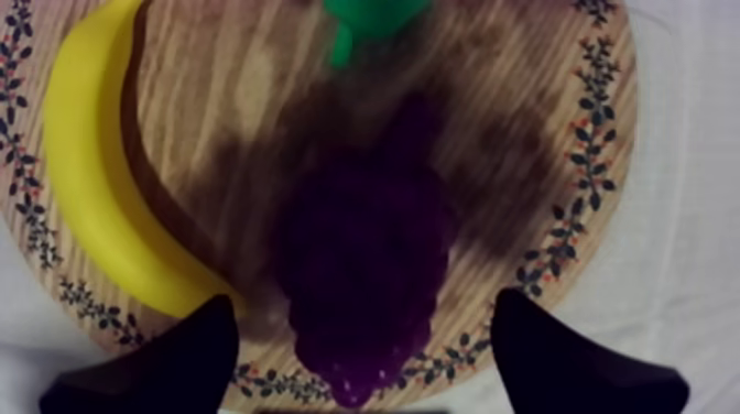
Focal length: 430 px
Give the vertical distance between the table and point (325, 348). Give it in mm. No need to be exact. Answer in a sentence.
Its height is 42mm.
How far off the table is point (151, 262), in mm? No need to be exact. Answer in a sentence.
It's 30mm up.
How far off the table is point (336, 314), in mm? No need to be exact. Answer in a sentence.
Its height is 43mm.
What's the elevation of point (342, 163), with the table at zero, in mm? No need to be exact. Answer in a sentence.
Its height is 31mm.
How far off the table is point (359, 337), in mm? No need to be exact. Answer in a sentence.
It's 44mm up.
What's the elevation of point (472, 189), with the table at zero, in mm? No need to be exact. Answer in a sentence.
It's 0mm up.
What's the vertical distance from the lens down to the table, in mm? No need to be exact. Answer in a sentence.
The camera is at 165mm.
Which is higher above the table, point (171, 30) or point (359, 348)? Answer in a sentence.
It's point (359, 348).
